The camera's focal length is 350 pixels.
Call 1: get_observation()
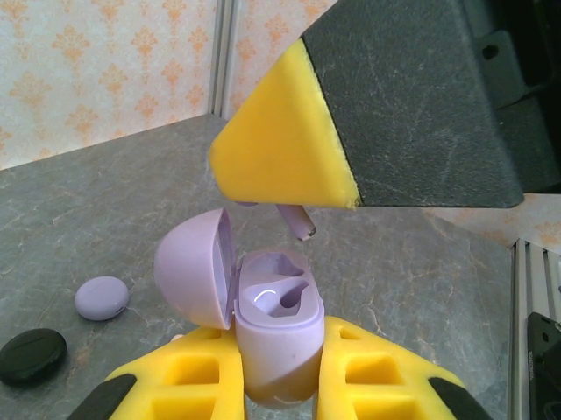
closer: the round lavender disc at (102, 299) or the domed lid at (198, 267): The domed lid.
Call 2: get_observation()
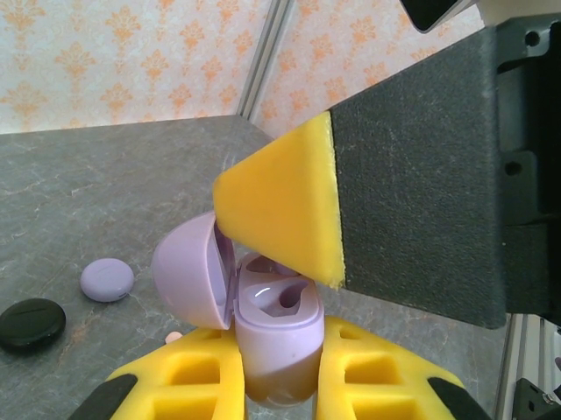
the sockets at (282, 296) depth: 8.3 centimeters.
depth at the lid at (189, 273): 7.0 centimeters.
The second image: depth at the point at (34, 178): 43.8 centimeters.
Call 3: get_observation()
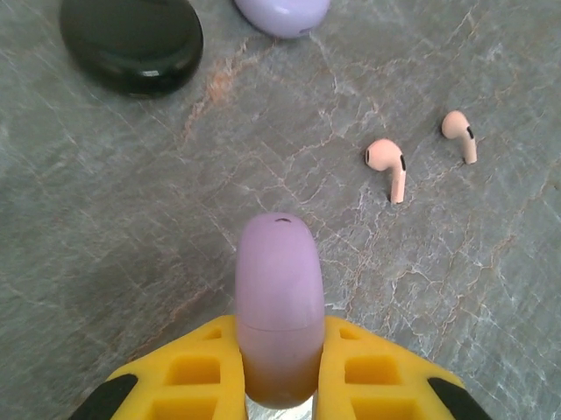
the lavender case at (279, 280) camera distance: 7.3 centimeters.
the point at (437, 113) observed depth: 20.3 centimeters.
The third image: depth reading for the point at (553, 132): 25.0 centimeters.
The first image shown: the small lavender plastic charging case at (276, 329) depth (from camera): 6.8 centimeters.
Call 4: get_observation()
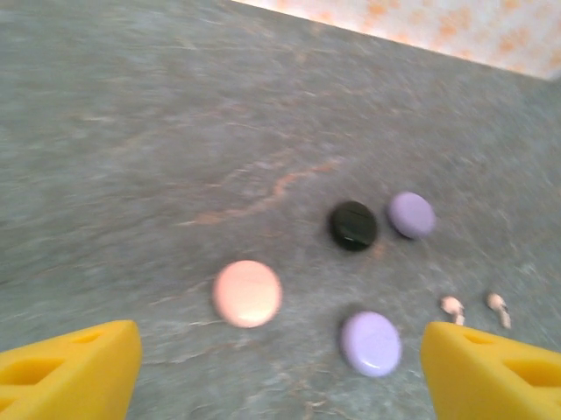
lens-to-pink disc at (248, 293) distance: 24.9 centimeters.
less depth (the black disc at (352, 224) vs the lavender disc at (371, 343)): The lavender disc.
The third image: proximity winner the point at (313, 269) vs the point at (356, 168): The point at (313, 269).
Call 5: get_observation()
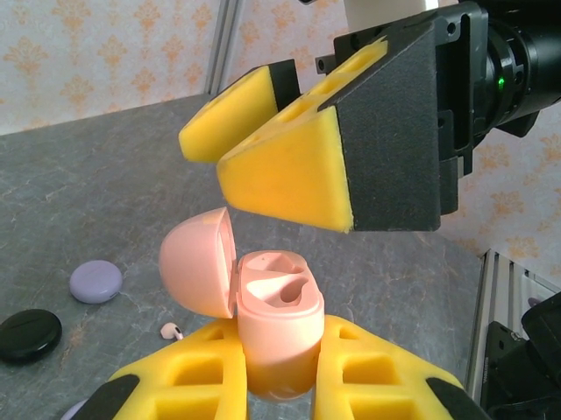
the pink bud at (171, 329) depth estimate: 34.5 centimeters.
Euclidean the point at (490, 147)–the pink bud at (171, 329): 60.3 centimeters.
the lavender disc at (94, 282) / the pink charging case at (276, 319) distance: 34.0 centimeters.
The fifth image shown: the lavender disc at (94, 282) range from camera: 35.0 centimeters.
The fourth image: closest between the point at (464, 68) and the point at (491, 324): The point at (491, 324).
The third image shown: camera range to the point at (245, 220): 14.3 centimeters.
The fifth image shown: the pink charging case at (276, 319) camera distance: 7.0 centimeters.
